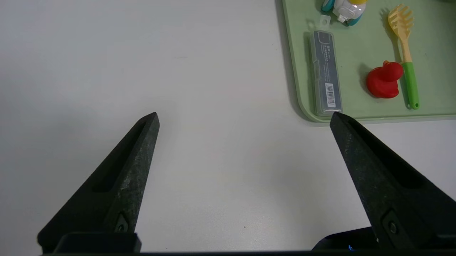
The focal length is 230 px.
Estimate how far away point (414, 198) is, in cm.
7.1
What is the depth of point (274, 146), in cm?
29.4
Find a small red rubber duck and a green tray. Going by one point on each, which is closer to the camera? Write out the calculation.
Small red rubber duck: pixel (383, 76), depth ~ 32.6 cm
Green tray: pixel (364, 41), depth ~ 36.5 cm
Comparison: 32.6 < 36.5
Answer: small red rubber duck
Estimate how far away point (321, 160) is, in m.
0.31
